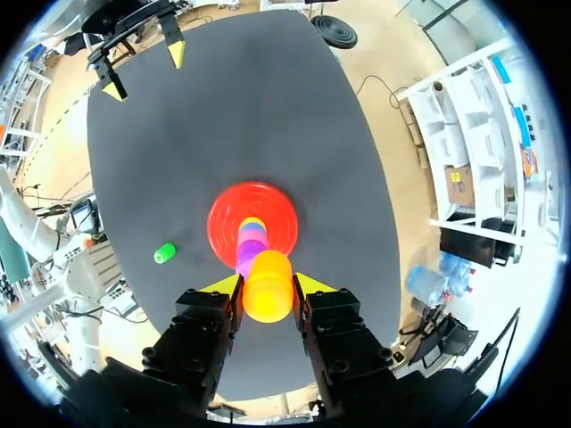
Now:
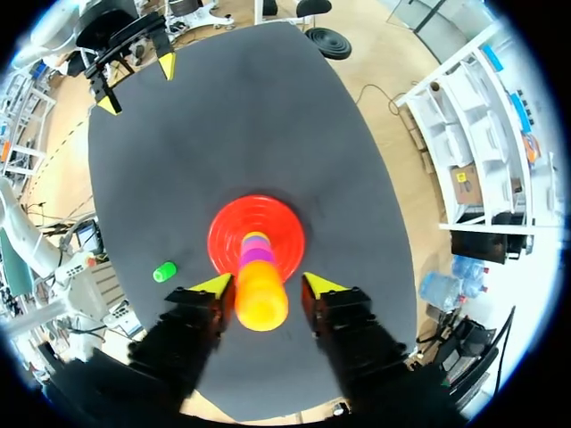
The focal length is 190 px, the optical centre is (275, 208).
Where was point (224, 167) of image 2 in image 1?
[224, 153]
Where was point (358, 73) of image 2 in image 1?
[361, 63]
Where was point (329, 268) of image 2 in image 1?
[320, 256]
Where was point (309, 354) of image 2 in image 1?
[297, 335]
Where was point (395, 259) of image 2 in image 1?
[383, 251]
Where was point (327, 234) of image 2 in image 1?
[320, 223]
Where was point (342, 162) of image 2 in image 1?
[338, 155]
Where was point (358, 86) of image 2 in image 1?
[360, 76]
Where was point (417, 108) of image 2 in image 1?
[418, 104]
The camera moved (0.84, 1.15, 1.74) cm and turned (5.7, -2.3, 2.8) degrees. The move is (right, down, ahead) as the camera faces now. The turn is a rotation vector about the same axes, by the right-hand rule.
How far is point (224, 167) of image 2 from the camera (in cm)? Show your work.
In image 1: (224, 153)
Lens distortion: small
With the camera's turn undone = (224, 153) rotated by (-5.7, 2.3, -2.8) degrees = (231, 176)
Parallax in y = 176 - 167 = 9 px, too small to triangulate
Depth ~ 33.7 cm
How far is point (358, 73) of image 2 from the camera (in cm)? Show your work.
In image 1: (361, 63)
Lens distortion: too large to triangulate
Depth ~ 111.2 cm
